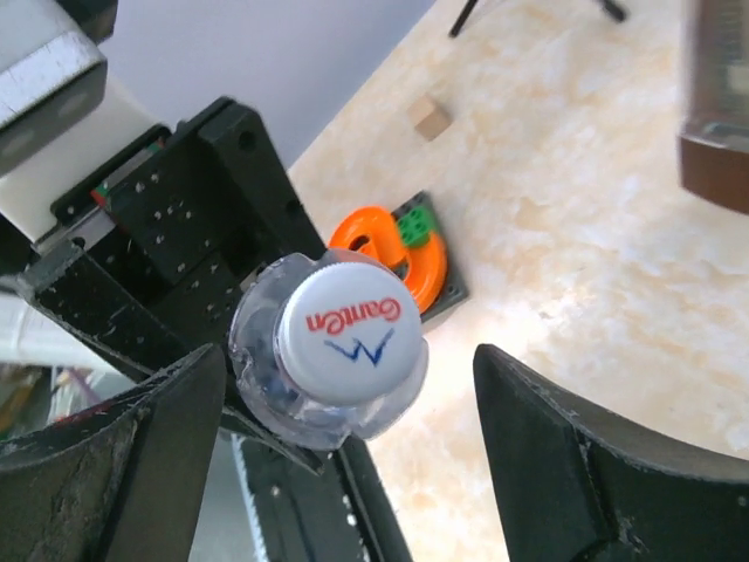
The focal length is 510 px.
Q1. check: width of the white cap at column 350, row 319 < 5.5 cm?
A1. Yes

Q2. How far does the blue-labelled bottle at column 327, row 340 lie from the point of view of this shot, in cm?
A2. Approximately 11.0 cm

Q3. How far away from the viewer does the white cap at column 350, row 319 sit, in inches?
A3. Approximately 4.4 in

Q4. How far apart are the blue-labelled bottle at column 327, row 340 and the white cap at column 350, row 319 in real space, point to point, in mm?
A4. Approximately 7 mm

